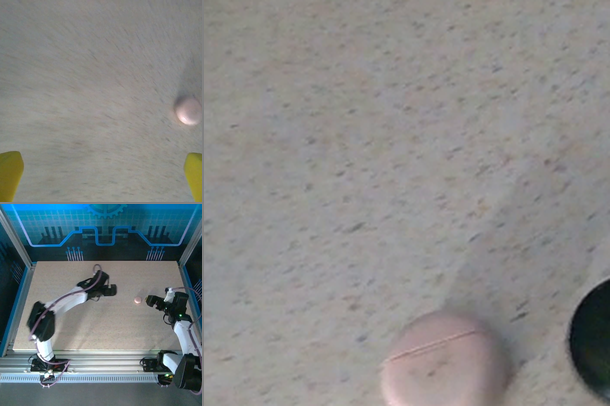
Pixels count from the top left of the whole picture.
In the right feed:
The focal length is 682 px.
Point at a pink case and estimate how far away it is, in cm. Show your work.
Pixel: (444, 374)
Edges: (391, 347), (500, 402)
Apparent size = √((500 − 391)² + (402 − 347)²) = 122 px
Physical size ≈ 4.8 cm
Depth = focal length × physical size / apparent size = 682 × 4.8 / 122 = 26.8 cm
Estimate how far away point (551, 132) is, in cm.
30.4
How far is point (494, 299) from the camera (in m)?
0.28
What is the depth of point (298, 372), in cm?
31.7
